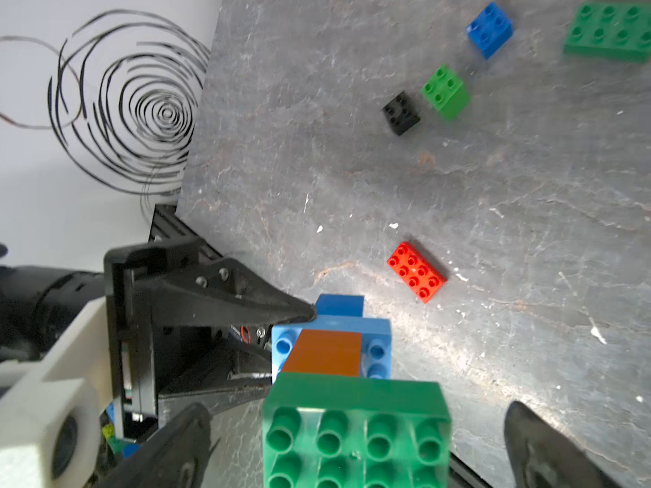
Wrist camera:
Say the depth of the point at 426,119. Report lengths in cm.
Approximately 34.0 cm.
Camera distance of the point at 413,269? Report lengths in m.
Roughly 0.333 m.
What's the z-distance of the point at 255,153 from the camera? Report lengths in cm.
It's 51.7 cm away.
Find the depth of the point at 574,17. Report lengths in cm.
Roughly 24.0 cm from the viewpoint.
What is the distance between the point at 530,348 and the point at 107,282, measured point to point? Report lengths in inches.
roughly 13.4 in
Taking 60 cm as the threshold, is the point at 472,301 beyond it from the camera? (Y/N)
N
